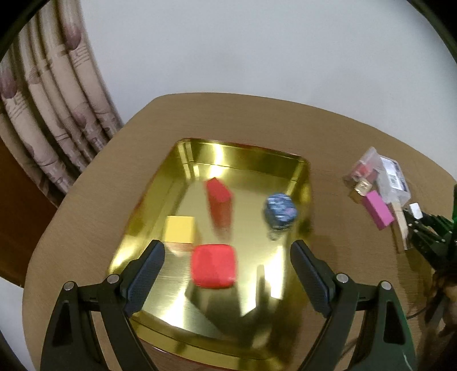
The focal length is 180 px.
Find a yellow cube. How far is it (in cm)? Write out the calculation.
Location: (180, 232)
Opposite edges: (164, 229), (196, 230)
Size in the image = sqrt((196 - 164)^2 + (230 - 229)^2) = 32 px
Physical size: about 3.4 cm
Depth = focal length * physical size / size in the image = 180 * 3.4 / 32 = 19.1 cm
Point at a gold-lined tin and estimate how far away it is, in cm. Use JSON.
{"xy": [256, 159], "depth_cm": 25.5}
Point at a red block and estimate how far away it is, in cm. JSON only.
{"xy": [218, 194], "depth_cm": 17.7}
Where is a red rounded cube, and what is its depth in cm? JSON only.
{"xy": [214, 266], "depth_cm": 16.0}
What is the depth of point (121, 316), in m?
0.046
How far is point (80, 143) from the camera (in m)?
0.541
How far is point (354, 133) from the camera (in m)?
0.326
